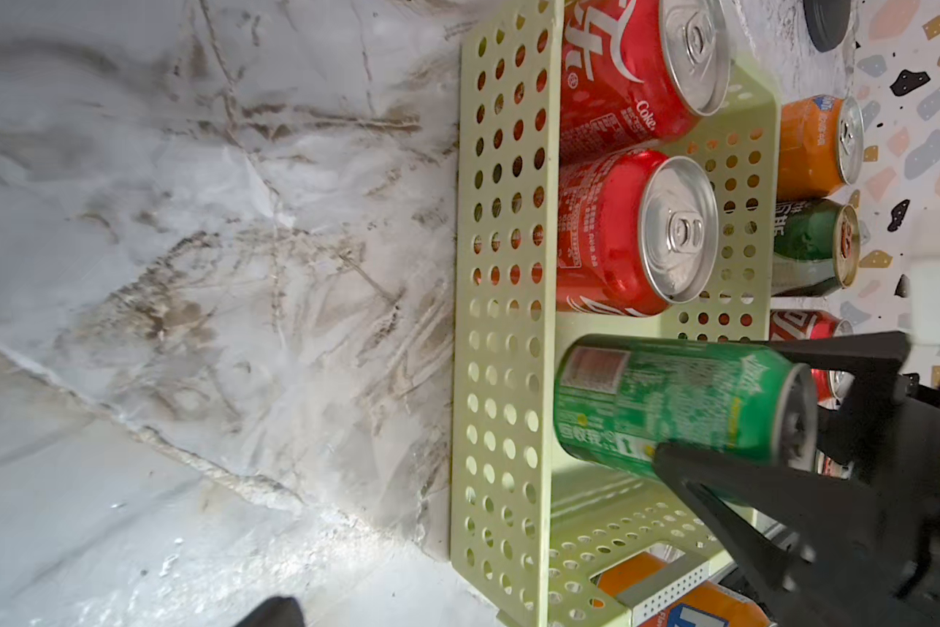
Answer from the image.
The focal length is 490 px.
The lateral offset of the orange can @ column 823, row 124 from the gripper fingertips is 7.4 in to the right.
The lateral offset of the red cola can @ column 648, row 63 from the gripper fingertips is 1.7 in to the right.
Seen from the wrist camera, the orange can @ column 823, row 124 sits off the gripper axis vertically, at 2.3 in up.
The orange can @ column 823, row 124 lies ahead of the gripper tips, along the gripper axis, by 11.4 in.
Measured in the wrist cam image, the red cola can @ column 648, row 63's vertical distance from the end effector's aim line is 3.6 in up.
